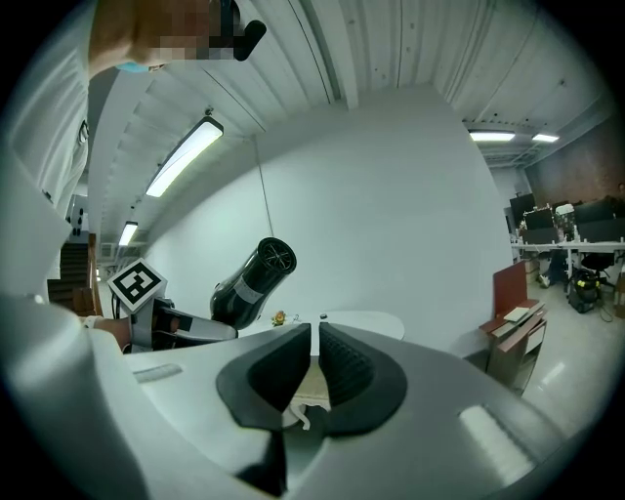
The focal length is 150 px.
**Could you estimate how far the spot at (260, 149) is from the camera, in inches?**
approx. 51.3 in

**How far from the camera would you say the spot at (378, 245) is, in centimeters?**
approx. 100.7 cm

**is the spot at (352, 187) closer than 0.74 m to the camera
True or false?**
false

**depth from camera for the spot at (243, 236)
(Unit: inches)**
approx. 52.0 in

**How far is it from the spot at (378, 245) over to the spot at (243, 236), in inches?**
approx. 46.2 in

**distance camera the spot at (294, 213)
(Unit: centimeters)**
approx. 118.3 cm

